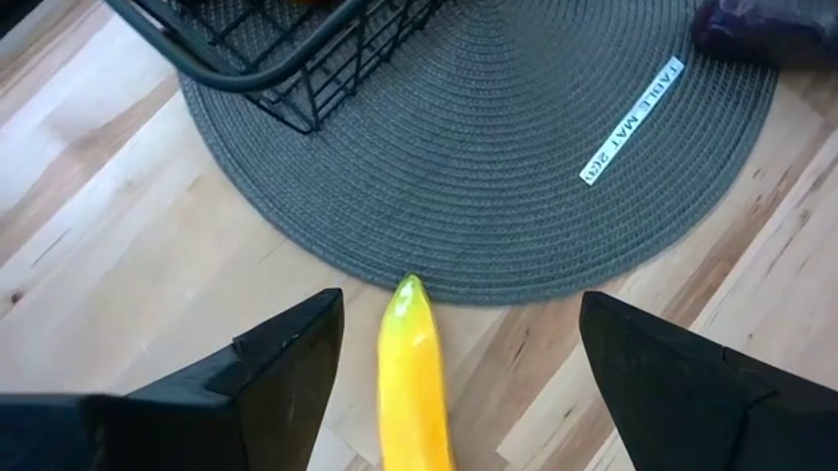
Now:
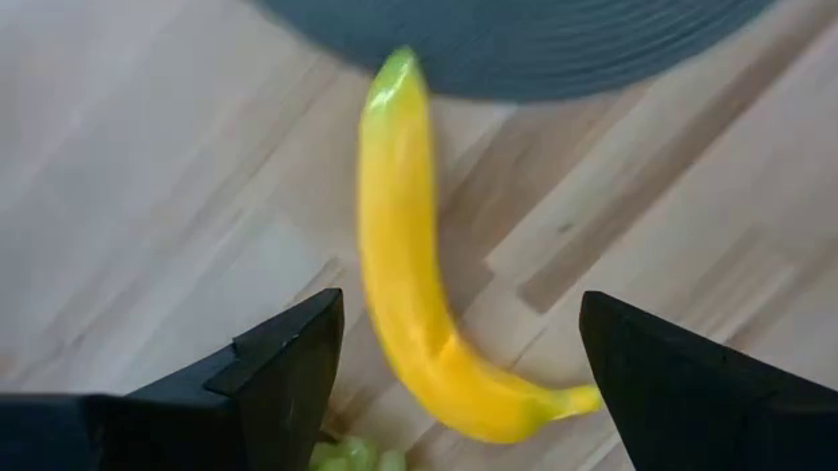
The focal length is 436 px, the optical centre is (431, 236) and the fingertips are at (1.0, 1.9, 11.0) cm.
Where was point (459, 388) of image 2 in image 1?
out of view
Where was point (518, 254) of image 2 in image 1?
[527, 442]
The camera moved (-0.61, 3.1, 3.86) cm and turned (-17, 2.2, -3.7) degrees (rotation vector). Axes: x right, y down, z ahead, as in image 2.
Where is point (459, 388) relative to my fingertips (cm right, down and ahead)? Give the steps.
In image 1: out of view, so can't triangulate
Depth by eye: about 19.4 cm
Right of the camera = (x - centre x) * depth / focal length = (459 - 431) * 19.4 / 436 = 1.2 cm
Down from the camera = (y - centre y) * depth / focal length = (388 - 236) * 19.4 / 436 = 6.8 cm
From the fingertips = (right, down, depth) - fingertips = (1.2, 6.8, 19.4) - (1.0, 1.9, 11.0) = (0.2, 4.9, 8.4) cm
Between the fingers? no
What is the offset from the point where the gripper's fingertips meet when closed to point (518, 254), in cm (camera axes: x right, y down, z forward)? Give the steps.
In image 1: (527, 442)
Lens distortion: small
Corrected for the turn = (527, 442) rotated by (17, -2.2, 3.7) degrees = (494, 303)
Parallax in y = 303 - 254 = 49 px
Pixels from centre = 303 - 236 = 67 px
Depth = (focal length * move down - pixels from centre * move ahead) / parallax = (436 * 3.1 - 67 * 3.86) / 49 = (1351.6 - 258.62) / 49 = 1092.98 / 49 = 22.3 cm
Right of the camera = (x - centre x) * depth / focal length = (518 - 431) * 22.3 / 436 = 4.4 cm
Down from the camera = (y - centre y) * depth / focal length = (254 - 236) * 22.3 / 436 = 0.9 cm
From the fingertips = (right, down, depth) - fingertips = (4.4, 0.9, 22.3) - (1.0, 1.9, 11.0) = (3.4, -1.0, 11.3) cm
Between the fingers? no
